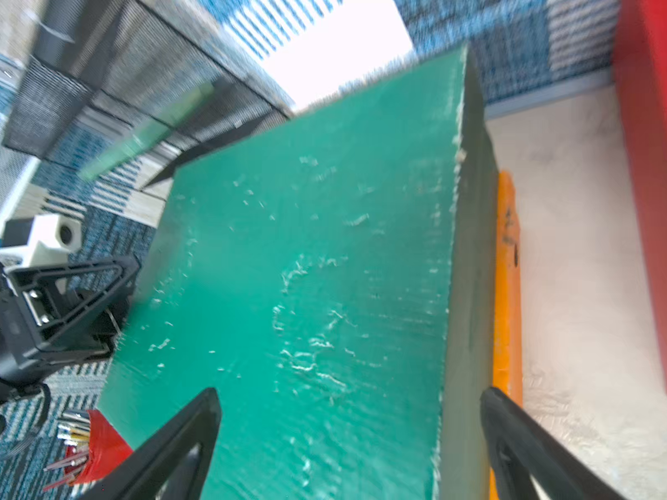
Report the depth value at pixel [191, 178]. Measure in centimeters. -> roughly 31 centimeters
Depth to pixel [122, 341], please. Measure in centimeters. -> roughly 31 centimeters
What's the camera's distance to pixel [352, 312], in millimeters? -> roughly 143 millimeters
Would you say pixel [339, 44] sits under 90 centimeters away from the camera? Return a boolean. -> true
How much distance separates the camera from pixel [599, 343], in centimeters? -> roughly 24 centimeters
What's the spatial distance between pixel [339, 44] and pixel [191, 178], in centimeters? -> roughly 25 centimeters
